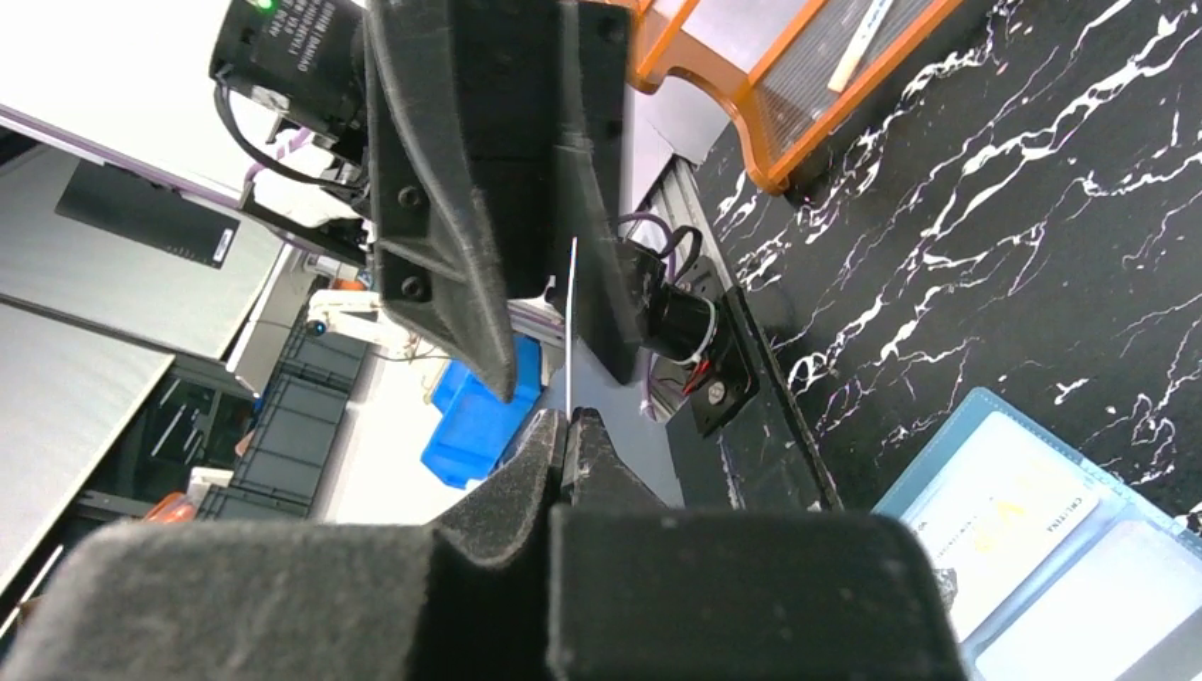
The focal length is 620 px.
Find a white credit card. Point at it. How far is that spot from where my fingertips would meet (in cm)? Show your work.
Where the fingertips would meet: at (569, 419), depth ≈ 14.9 cm
White credit card: at (1008, 497), depth ≈ 26.6 cm
Forward = object depth - fingertip depth = 26.6 - 14.9 = 11.7 cm
Right of the fingertips ≈ 18.6 cm
Down from the fingertips ≈ 4.8 cm
Distance = sqrt(forward^2 + right^2 + down^2) = sqrt(11.7^2 + 18.6^2 + 4.8^2) = 22.5 cm
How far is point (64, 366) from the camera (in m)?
2.279
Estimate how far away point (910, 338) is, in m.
0.363
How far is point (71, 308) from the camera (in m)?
2.283
